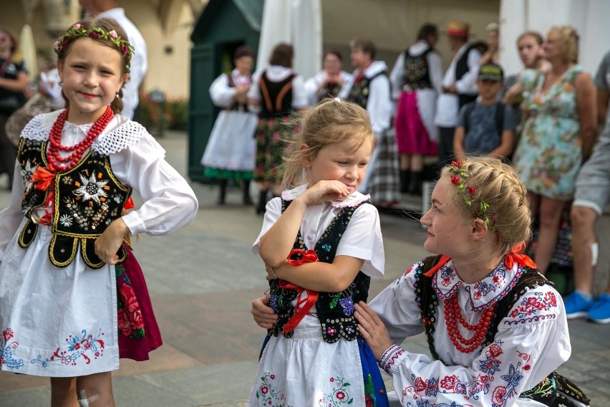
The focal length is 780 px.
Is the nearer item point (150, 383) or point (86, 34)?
point (86, 34)

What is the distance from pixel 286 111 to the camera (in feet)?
27.2

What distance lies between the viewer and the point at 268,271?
7.87ft

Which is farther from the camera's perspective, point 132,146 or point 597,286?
point 597,286

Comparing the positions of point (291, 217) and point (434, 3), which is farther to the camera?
point (434, 3)

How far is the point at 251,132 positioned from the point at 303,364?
7576 millimetres

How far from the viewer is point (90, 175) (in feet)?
8.57

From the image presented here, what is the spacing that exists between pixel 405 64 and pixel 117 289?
7.26 meters

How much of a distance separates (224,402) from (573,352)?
199cm

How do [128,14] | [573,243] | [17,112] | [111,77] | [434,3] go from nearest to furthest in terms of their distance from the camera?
[111,77] → [573,243] → [17,112] → [434,3] → [128,14]

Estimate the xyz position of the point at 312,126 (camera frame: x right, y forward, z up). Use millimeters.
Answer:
(23, 2398, 237)

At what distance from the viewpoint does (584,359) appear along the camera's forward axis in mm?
4086

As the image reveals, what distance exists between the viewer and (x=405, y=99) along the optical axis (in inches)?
371

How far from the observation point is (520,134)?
623cm

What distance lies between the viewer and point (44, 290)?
101 inches

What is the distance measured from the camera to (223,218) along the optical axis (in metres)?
8.64

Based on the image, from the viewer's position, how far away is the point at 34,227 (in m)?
2.66

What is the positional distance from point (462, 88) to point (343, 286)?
6.40 meters

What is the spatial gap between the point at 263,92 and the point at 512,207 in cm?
645

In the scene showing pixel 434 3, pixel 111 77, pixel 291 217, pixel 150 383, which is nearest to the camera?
pixel 291 217

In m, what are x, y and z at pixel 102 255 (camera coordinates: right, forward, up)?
(-0.66, 2.54, -0.17)

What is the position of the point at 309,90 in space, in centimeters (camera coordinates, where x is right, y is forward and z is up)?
(5, 877, 127)

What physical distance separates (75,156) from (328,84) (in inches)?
251
